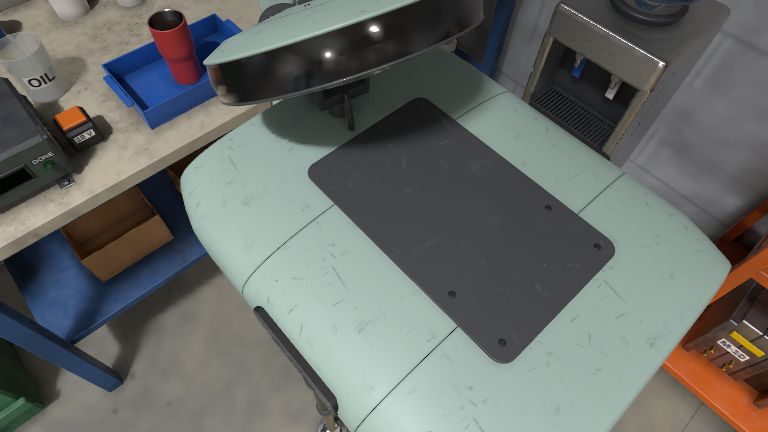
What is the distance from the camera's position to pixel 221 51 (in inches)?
14.65

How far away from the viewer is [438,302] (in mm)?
411

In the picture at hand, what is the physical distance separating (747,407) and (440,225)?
5.089ft

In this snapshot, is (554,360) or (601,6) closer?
(554,360)

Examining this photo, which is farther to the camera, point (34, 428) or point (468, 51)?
point (468, 51)

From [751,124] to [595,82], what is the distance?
1.916 feet

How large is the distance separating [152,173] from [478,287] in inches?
34.78

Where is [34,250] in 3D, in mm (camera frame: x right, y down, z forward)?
(-1109, 109, 1538)

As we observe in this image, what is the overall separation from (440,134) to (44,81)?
101.5 centimetres

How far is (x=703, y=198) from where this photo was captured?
70.25 inches

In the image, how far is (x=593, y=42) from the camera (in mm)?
1171

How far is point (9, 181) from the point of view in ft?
3.009

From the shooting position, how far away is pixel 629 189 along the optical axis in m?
0.495

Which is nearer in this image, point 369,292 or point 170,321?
point 369,292

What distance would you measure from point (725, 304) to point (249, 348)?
60.71 inches

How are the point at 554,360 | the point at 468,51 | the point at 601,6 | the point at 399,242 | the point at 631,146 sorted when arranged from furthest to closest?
1. the point at 468,51
2. the point at 631,146
3. the point at 601,6
4. the point at 399,242
5. the point at 554,360

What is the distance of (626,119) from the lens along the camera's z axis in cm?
122.8

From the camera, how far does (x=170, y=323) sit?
173.1 centimetres

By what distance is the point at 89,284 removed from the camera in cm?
148.1

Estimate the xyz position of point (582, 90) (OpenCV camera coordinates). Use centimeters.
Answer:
(57.5, -36.4, 140.5)

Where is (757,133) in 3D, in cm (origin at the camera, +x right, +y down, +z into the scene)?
(116.7, -25.8, 151.6)

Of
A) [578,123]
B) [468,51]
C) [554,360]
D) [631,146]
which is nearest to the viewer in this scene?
[554,360]

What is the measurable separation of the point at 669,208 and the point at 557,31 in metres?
0.884
